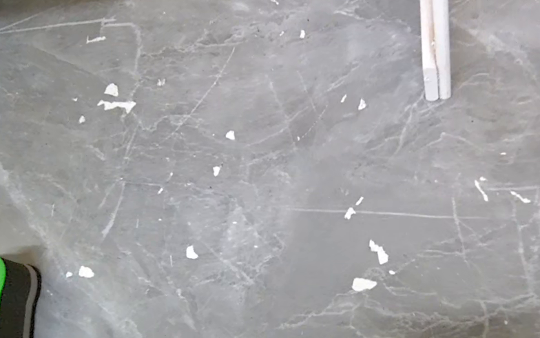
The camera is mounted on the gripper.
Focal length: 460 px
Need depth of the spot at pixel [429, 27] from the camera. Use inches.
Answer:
7.2 inches
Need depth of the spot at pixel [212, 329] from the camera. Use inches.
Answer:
7.6 inches
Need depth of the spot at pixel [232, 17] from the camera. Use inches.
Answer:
10.6 inches
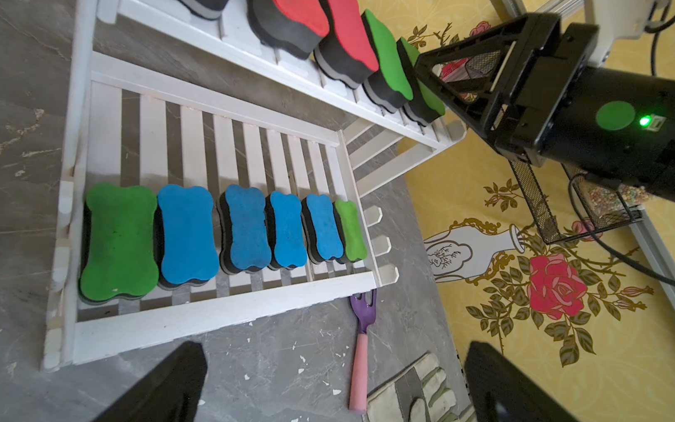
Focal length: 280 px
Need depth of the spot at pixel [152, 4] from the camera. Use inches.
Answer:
4.0 inches
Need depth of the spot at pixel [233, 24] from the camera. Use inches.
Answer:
4.9 inches
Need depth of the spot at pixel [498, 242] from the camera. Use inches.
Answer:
28.1 inches
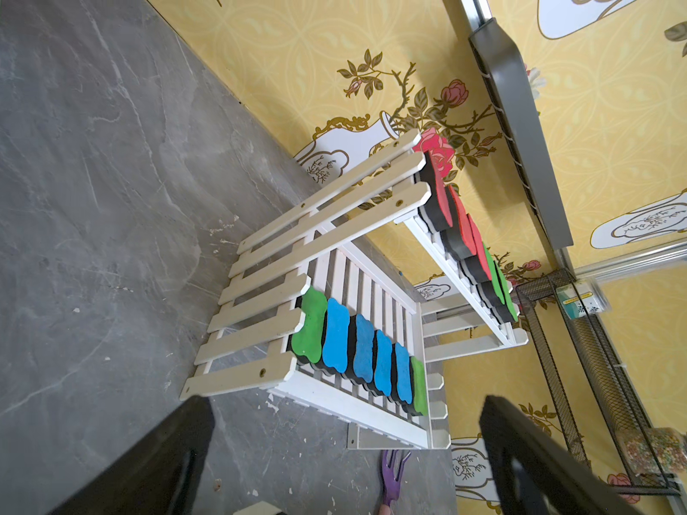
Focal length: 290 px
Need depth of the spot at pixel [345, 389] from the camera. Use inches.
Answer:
12.6 inches
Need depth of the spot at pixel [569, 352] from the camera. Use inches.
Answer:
30.2 inches
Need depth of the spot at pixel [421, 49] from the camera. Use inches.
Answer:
18.9 inches
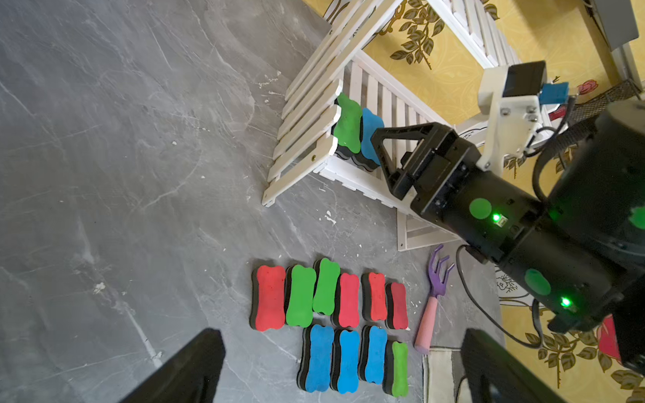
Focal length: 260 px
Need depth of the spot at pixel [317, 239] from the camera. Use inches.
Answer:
16.1 inches
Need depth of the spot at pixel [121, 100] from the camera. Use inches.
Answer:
12.2 inches
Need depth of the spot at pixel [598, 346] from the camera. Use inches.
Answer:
21.9 inches
